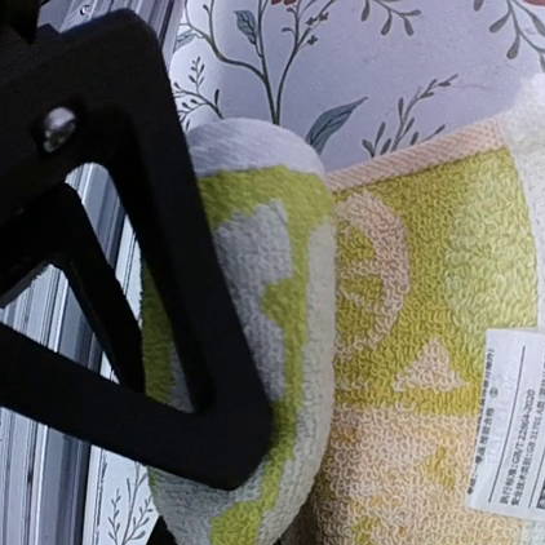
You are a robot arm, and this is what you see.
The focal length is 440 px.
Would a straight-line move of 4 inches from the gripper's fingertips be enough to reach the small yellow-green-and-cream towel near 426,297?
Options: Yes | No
Yes
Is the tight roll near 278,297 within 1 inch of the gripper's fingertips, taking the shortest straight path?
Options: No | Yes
No
